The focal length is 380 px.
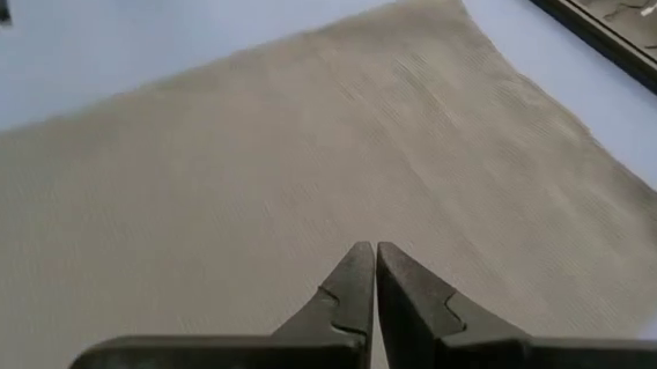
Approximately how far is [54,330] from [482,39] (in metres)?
0.430

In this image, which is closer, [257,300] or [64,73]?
[257,300]

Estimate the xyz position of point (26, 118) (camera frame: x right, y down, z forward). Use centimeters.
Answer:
(-23.6, -5.1, 30.0)

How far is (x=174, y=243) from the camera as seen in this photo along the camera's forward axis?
0.826 feet

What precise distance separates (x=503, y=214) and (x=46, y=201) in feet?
1.078

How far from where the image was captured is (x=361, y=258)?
0.304 feet

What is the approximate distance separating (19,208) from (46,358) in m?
0.107

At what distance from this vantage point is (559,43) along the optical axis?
0.390 m

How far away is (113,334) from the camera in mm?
221

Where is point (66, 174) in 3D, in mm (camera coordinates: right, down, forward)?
(-190, -7, 276)

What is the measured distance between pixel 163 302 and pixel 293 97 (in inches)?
7.47

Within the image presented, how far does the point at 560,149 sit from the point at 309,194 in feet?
0.722

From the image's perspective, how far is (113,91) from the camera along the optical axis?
1.047ft

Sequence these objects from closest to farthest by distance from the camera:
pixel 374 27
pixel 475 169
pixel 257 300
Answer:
pixel 257 300
pixel 475 169
pixel 374 27

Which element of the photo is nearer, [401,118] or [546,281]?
[546,281]

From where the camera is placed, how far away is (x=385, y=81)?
0.344 m

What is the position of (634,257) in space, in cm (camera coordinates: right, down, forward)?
(22.6, 5.4, 26.5)

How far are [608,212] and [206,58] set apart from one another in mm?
364

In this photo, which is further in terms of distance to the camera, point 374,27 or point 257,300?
point 374,27

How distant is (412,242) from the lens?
263 millimetres

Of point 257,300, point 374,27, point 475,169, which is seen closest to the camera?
point 257,300

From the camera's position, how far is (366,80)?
0.344 meters

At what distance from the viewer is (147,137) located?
29.7 centimetres
